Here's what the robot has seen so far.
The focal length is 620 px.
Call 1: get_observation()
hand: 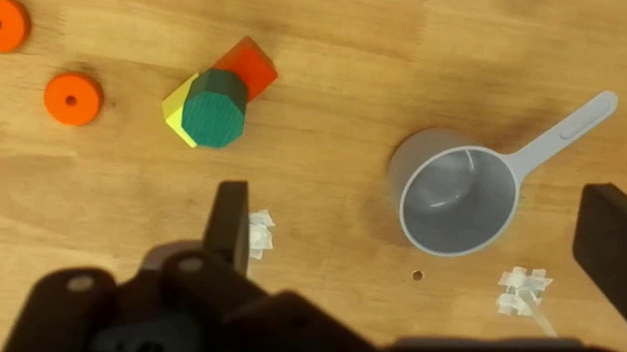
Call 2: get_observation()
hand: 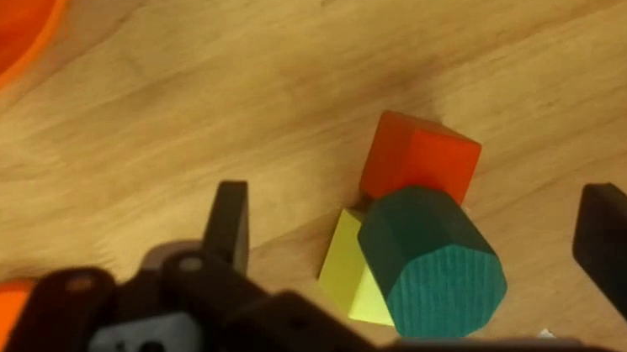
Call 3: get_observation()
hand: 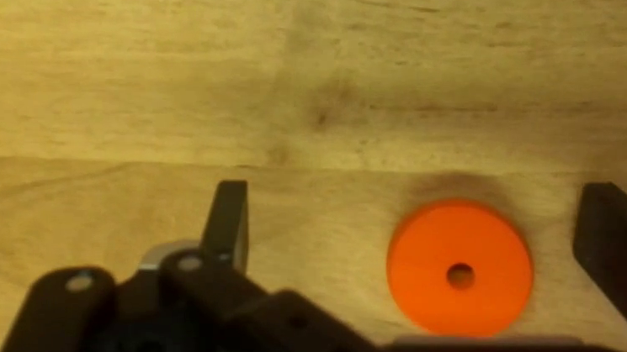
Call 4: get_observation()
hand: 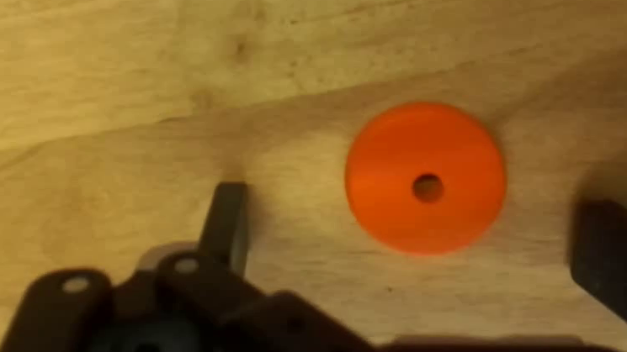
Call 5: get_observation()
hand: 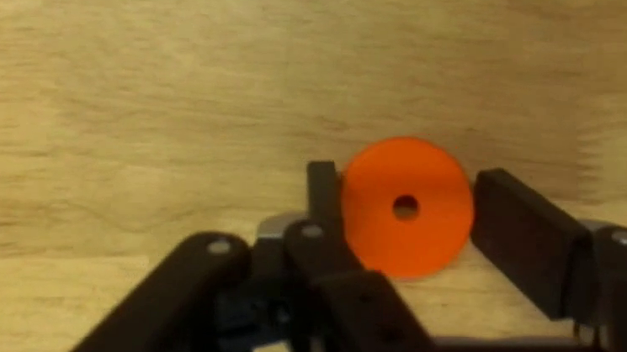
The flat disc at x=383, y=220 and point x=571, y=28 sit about 7 cm from each other.
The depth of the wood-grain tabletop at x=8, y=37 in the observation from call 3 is 18 cm.
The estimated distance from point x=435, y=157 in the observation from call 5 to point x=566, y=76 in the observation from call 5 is 5 cm.
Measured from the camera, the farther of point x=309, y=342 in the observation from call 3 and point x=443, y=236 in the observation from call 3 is point x=443, y=236 in the observation from call 3.
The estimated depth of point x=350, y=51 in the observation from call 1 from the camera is 44 cm.
